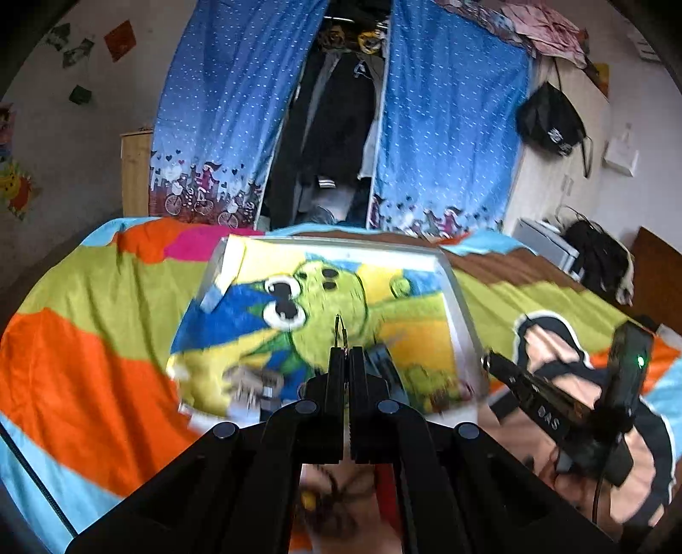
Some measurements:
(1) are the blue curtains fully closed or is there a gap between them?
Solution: there's a gap between them, with dark clothes showing through.
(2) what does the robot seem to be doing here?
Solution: handling small items in a tray on a bed
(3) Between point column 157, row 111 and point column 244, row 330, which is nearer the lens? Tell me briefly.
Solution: Looks like point column 244, row 330.
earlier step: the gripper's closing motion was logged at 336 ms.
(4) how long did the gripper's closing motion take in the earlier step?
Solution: it was logged at 336 ms.
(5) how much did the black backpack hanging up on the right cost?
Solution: i can't tell what it cost from a photo.
